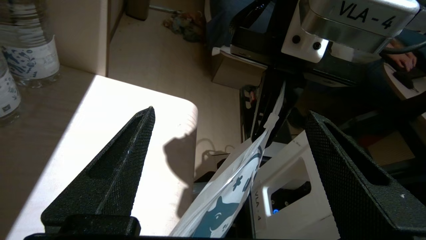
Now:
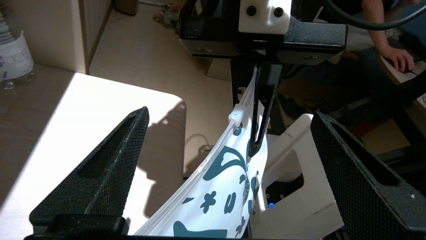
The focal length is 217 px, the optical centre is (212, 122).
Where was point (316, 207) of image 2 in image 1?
[323, 213]
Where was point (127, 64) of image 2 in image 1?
[136, 67]
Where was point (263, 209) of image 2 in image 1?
[268, 214]
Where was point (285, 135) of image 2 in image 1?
[293, 143]
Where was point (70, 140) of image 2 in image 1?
[91, 139]
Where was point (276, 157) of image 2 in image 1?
[282, 165]
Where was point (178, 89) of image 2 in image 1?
[185, 93]
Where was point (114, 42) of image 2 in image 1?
[125, 45]
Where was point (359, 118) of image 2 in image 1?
[366, 130]
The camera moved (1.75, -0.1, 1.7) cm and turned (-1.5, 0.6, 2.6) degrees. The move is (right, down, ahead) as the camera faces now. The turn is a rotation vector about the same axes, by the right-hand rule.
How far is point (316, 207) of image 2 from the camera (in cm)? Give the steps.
Match in image 1: (323, 213)
Lens distortion: small
Corrected for the turn = (323, 213) rotated by (1.5, -0.6, -2.6) degrees = (323, 201)
Disparity in x = 323 - 316 = 7 px, too small to triangulate
Estimated depth ≈ 28.5 cm
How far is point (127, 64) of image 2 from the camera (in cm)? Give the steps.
Match in image 1: (136, 67)
Lens distortion: small
Corrected for the turn = (136, 67) rotated by (1.5, -0.6, -2.6) degrees = (130, 64)
Disparity in x = 130 - 127 = 3 px, too small to triangulate
Estimated depth ≈ 154.2 cm
